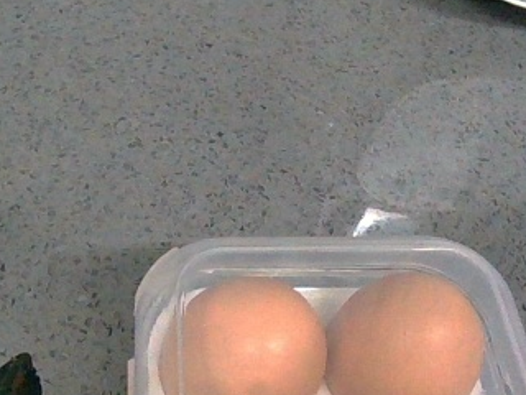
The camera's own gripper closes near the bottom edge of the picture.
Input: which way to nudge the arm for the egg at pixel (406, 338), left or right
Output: right
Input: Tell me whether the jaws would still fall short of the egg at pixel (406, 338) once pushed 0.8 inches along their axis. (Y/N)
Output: Y
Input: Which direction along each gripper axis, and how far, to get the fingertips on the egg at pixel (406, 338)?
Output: right 1.2 inches / down 1.3 inches / forward 2.0 inches
